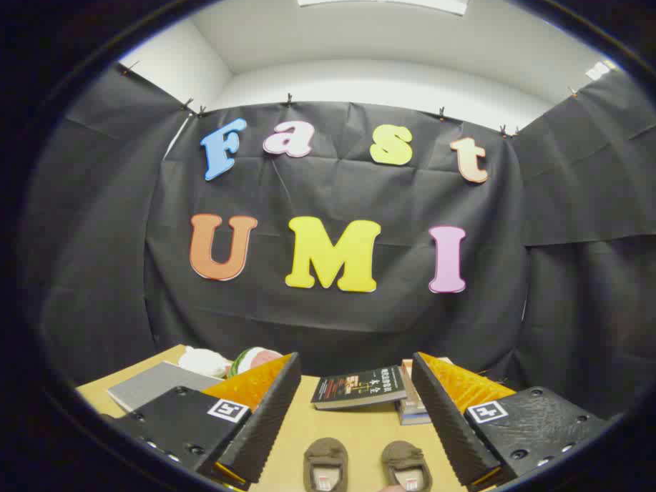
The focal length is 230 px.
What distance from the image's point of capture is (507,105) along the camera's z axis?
89.9 cm

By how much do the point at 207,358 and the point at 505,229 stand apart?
132.7 centimetres

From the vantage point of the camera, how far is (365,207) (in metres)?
0.907

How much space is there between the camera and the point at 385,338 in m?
0.815

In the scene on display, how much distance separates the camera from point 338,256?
89.0cm

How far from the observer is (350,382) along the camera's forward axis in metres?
0.574

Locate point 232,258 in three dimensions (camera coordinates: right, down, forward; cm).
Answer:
(-41.3, 5.8, 93.5)

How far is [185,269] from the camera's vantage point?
0.928 meters

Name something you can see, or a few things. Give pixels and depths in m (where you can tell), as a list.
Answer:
- dark-covered book (360,385): 0.538 m
- grey book (152,385)
- table (360,427)

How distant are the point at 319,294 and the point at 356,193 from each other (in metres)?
0.484

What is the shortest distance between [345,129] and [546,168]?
1001 millimetres

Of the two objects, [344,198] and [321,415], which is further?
[344,198]

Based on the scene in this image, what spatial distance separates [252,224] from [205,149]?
2.090 ft

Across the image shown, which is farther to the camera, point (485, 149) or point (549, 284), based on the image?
point (485, 149)

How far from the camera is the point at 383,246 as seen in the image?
882mm

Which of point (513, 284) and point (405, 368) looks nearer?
point (405, 368)

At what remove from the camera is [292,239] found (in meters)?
0.922

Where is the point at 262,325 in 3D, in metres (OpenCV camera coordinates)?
(-0.279, 0.365, 0.863)
